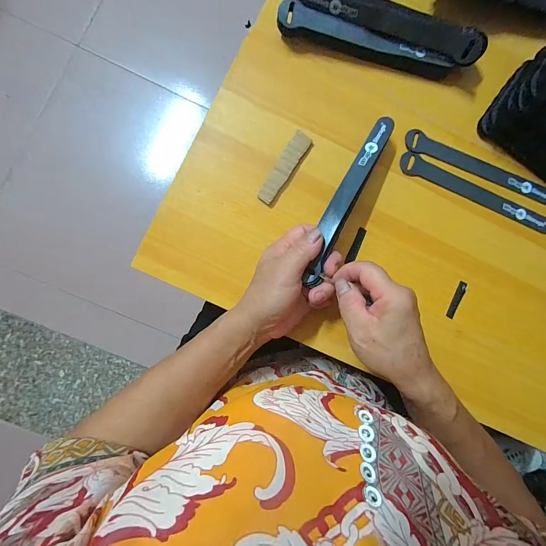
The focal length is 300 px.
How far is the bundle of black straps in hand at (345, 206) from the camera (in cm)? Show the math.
Edge pixels: (383, 117), (303, 286)
True size: about 18.7 cm
Size in pixels = sqrt((383 - 303)^2 + (286 - 117)^2) = 187 px
Distance from the camera = focal length * true size / size in pixels = 300 * 18.7 / 187 = 30.0 cm
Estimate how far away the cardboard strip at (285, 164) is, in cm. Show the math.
Edge pixels: (306, 135), (262, 202)
True size: about 8.8 cm
Size in pixels = sqrt((306 - 262)^2 + (202 - 135)^2) = 80 px
Distance from the camera = focal length * true size / size in pixels = 300 * 8.8 / 80 = 33.0 cm
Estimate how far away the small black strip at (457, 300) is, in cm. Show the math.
Edge pixels: (465, 282), (447, 317)
True size: about 4.6 cm
Size in pixels = sqrt((465 - 447)^2 + (317 - 282)^2) = 39 px
Distance from the camera = focal length * true size / size in pixels = 300 * 4.6 / 39 = 35.4 cm
